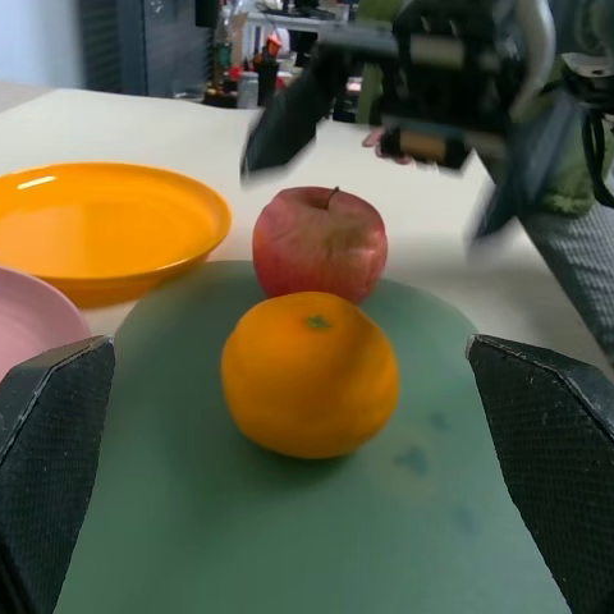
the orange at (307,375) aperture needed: 71mm.
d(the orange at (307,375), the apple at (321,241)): 97mm.
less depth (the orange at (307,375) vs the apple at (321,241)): The orange.
